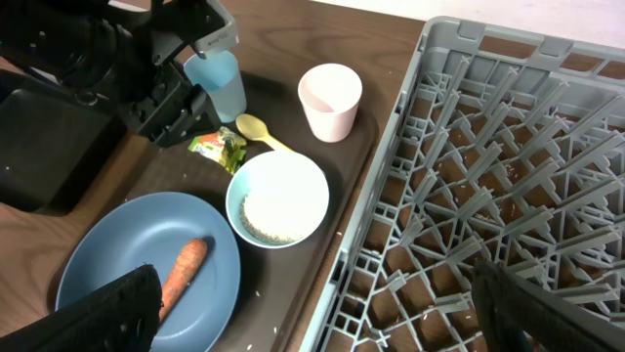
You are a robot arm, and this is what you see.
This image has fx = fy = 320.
the carrot distance (gripper tips): 309 mm
the bowl at (280, 176) left/right of gripper: Left
fingertip plane to the bowl at (280, 176): 298 mm
